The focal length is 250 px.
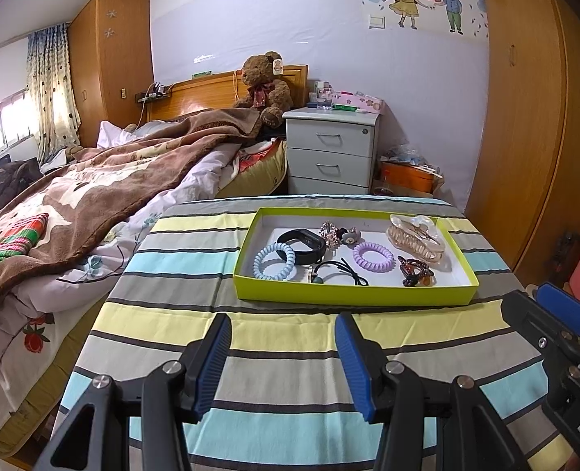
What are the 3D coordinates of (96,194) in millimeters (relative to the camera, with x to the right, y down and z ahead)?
(-609, -143, 623)

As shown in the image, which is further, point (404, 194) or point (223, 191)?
point (404, 194)

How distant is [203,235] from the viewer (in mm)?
370

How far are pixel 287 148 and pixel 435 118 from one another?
882 mm

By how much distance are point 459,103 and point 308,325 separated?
150.0 cm

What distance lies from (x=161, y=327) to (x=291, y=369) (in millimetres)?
142

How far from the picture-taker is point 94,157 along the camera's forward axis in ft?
3.88

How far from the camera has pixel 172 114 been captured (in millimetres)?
1740

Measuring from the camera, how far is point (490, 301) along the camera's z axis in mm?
242

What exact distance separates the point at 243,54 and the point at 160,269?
5.562 ft

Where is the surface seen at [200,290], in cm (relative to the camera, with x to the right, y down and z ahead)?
(-10.4, 6.3, 27.4)

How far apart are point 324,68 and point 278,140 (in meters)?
0.61

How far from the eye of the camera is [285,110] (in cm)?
117.1

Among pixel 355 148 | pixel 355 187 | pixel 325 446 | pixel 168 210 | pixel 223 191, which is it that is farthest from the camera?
pixel 355 187

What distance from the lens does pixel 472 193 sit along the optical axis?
1178mm

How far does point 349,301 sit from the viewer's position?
24.9 cm

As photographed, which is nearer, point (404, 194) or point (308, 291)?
point (308, 291)

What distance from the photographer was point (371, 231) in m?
0.37

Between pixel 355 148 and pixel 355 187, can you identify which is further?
pixel 355 187

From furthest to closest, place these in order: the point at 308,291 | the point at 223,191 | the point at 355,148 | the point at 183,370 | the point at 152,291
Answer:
the point at 355,148, the point at 223,191, the point at 152,291, the point at 308,291, the point at 183,370

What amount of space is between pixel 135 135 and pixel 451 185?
2.08m

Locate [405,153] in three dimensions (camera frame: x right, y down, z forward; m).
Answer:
(0.624, -0.453, 1.220)

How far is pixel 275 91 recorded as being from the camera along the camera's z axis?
3.626 ft
